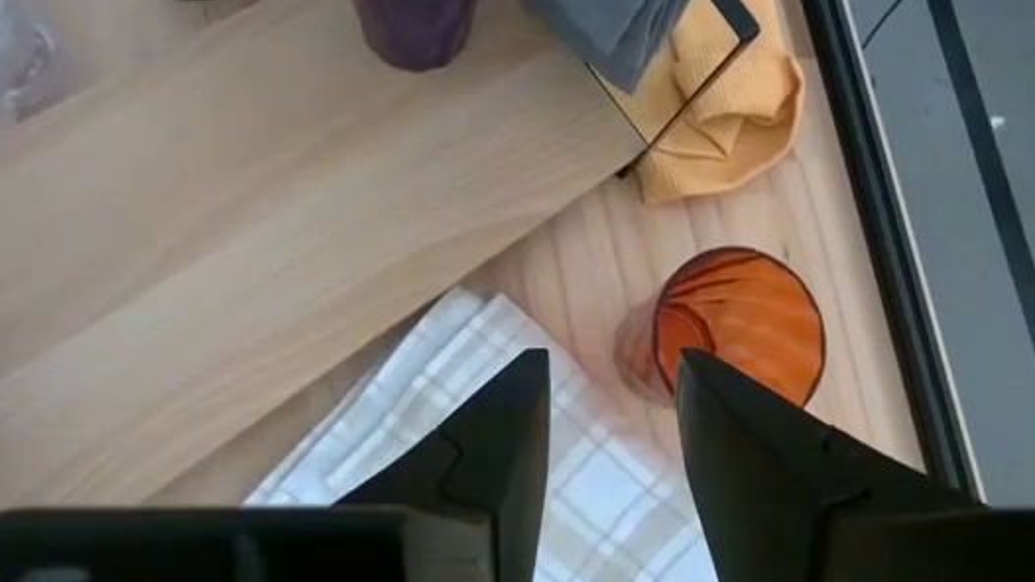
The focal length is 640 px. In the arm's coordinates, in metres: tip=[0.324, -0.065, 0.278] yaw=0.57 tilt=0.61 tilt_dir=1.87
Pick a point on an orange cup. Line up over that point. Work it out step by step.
Orange cup: pixel (734, 309)
Spot straight below the gripper: (500, 397)
Error right in the picture ≈ 0.136 m
Error up in the picture ≈ 0.051 m
Picture right, in the arm's axes = (cos(yaw), sin(yaw)) = (cos(0.57), sin(0.57)) = (0.842, 0.540)
Picture up, in the arm's axes = (-sin(yaw), cos(yaw)) = (-0.540, 0.842)
Move = error right × picture right + error up × picture up = 0.136 × (0.842, 0.540) + 0.051 × (-0.540, 0.842) = (0.087, 0.116) m
Goal = tip + move = (0.324, -0.065) + (0.087, 0.116) = (0.411, 0.051) m
Length of the move = √(0.087² + 0.116²) = 0.145 m
Lined up before the move (within 0.02 m)? 0.145 ≥ 0.02, so no
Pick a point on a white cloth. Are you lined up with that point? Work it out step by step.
White cloth: pixel (620, 555)
Spot straight below the gripper: (500, 397)
Error right in the picture ≈ 0.073 m
Error up in the picture ≈ -0.088 m
Picture right, in the arm's axes = (cos(yaw), sin(yaw)) = (cos(0.57), sin(0.57)) = (0.842, 0.540)
Picture up, in the arm's axes = (-sin(yaw), cos(yaw)) = (-0.540, 0.842)
Move = error right × picture right + error up × picture up = 0.073 × (0.842, 0.540) + (-0.088) × (-0.540, 0.842) = (0.109, -0.035) m
Goal = tip + move = (0.324, -0.065) + (0.109, -0.035) = (0.433, -0.100) m
Length of the move = √(0.109² + (-0.035)²) = 0.114 m
Lined up (within 0.02 m)? 0.114 ≥ 0.02, so no
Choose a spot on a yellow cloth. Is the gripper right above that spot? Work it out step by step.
Yellow cloth: pixel (730, 138)
Spot straight below the gripper: (500, 397)
Error right in the picture ≈ 0.156 m
Error up in the picture ≈ 0.175 m
Picture right, in the arm's axes = (cos(yaw), sin(yaw)) = (cos(0.57), sin(0.57)) = (0.842, 0.540)
Picture up, in the arm's axes = (-sin(yaw), cos(yaw)) = (-0.540, 0.842)
Move = error right × picture right + error up × picture up = 0.156 × (0.842, 0.540) + 0.175 × (-0.540, 0.842) = (0.037, 0.232) m
Goal = tip + move = (0.324, -0.065) + (0.037, 0.232) = (0.361, 0.167) m
Length of the move = √(0.037² + 0.232²) = 0.235 m
Lined up (within 0.02 m)? 0.235 ≥ 0.02, so no
